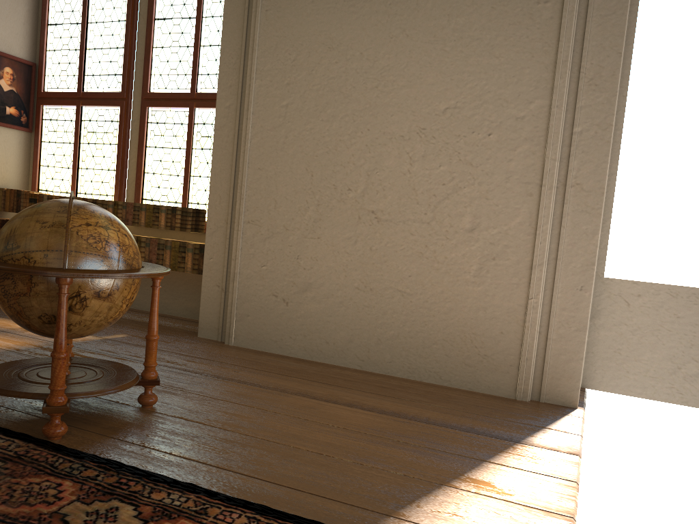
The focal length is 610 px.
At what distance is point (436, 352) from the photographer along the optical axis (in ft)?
18.6

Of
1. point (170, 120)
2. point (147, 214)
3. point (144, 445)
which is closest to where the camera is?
point (144, 445)

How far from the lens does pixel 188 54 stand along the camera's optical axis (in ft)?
25.6

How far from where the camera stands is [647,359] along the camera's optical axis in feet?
19.4

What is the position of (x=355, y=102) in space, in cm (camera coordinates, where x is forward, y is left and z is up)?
(591, -6, 167)

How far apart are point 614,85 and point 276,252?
3.51 metres

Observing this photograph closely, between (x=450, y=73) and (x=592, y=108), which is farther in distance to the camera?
(x=450, y=73)

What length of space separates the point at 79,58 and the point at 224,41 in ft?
10.1

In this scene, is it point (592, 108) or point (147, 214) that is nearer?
point (592, 108)

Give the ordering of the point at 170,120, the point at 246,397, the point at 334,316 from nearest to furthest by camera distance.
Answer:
the point at 246,397 < the point at 334,316 < the point at 170,120

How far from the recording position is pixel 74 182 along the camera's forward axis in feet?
27.9

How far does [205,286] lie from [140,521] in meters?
4.30

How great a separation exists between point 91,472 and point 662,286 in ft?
17.1

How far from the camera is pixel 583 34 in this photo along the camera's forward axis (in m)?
5.19

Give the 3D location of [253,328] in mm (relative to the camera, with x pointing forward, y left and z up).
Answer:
(6429, 1019, -578)

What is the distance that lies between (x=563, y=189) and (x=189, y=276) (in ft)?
15.8

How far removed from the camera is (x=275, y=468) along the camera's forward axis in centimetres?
339

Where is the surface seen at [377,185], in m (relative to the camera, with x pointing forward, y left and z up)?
(5.85, -0.27, 0.85)

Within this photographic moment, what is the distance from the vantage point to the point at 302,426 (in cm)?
416

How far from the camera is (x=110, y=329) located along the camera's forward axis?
6769 millimetres

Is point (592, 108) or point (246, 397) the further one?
point (592, 108)

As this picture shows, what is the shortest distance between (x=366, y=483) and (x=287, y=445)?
67cm

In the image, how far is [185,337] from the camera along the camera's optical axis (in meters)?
6.72
